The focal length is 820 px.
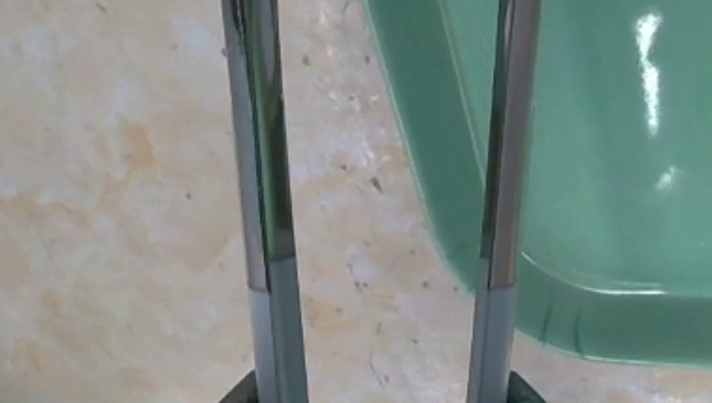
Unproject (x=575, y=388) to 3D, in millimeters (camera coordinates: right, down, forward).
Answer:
(70, 59, 250)

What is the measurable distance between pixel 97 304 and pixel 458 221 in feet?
0.605

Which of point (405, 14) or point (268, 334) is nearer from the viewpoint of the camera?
point (268, 334)

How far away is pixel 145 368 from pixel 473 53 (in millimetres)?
217

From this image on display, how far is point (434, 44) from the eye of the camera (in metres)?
0.204

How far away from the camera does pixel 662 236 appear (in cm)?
20.7

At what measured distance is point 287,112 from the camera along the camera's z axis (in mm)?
245

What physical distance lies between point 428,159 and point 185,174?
0.328ft

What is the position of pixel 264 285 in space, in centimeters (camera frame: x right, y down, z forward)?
(-1.2, 1.1, 10.8)

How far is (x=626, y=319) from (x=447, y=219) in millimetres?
56

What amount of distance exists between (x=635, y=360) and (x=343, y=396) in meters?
0.126

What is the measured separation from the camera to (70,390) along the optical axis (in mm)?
389

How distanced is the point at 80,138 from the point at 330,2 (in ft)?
0.388

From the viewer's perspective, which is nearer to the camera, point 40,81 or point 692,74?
point 692,74

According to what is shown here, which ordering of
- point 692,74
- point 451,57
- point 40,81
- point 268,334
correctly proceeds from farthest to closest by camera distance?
point 40,81
point 451,57
point 692,74
point 268,334

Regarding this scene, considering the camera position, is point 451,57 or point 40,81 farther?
point 40,81

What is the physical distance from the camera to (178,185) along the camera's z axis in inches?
11.09

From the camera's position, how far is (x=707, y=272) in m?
0.206

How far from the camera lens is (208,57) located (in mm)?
247

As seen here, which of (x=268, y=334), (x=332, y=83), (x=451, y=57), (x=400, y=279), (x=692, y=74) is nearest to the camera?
(x=268, y=334)

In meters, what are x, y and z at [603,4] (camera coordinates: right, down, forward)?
(0.056, -0.044, 0.184)

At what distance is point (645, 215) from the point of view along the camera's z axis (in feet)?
0.674

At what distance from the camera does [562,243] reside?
222mm
